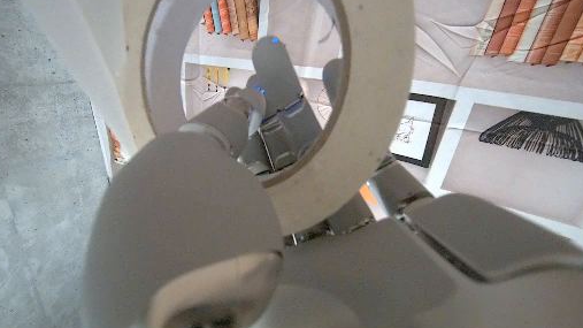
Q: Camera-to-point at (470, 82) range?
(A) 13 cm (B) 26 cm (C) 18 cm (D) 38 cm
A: (D) 38 cm
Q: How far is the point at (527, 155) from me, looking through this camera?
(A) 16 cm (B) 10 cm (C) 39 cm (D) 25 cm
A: (C) 39 cm
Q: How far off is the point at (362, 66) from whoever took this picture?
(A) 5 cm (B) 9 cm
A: (B) 9 cm
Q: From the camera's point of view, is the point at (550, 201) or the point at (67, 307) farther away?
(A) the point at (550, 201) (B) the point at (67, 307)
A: (B) the point at (67, 307)
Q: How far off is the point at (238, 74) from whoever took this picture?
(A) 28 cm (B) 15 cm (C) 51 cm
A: (C) 51 cm
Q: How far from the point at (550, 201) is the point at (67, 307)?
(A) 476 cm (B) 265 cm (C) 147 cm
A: (C) 147 cm
